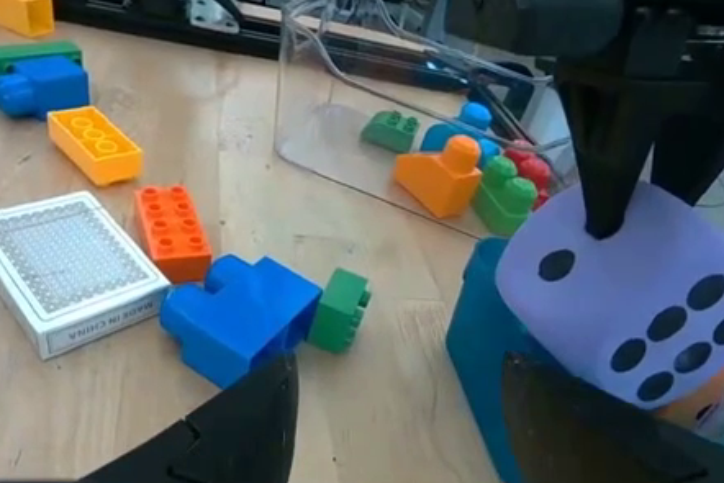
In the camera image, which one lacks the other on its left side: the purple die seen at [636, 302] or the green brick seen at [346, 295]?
The green brick.

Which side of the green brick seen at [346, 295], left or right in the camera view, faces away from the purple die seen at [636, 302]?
Left.

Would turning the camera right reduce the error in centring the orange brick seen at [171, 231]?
No.

